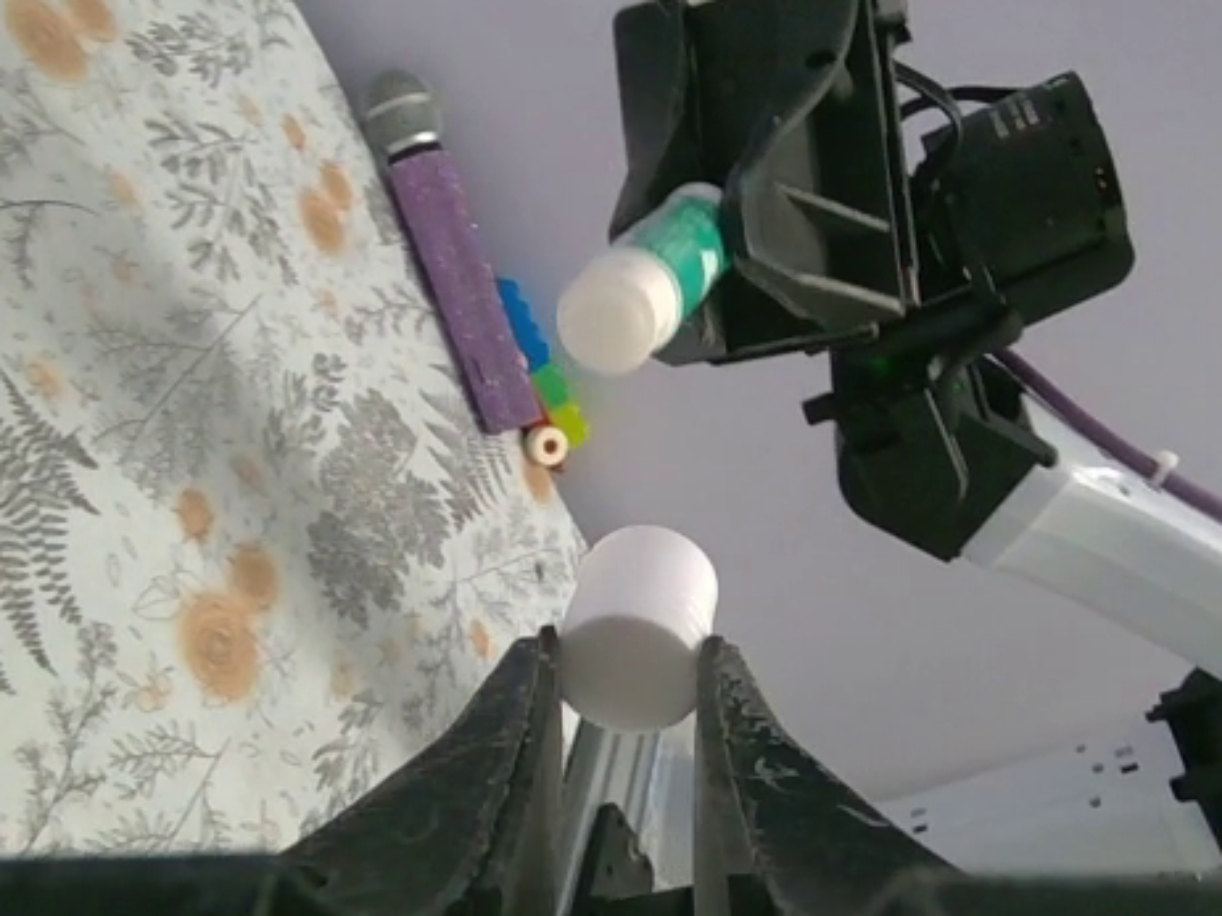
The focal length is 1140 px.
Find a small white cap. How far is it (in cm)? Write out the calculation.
Pixel: (640, 626)
Opposite edges: (565, 612), (701, 642)
Size in pixels = sqrt((701 - 565)**2 + (642 - 612)**2) = 139 px
Real size ~ 1.8 cm
Depth = focal length * real size / size in pixels = 1140 * 1.8 / 139 = 14.8 cm
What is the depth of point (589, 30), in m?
0.702
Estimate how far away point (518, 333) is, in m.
0.783
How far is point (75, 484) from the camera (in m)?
0.412
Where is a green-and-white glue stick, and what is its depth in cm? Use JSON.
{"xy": [647, 289], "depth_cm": 18.8}
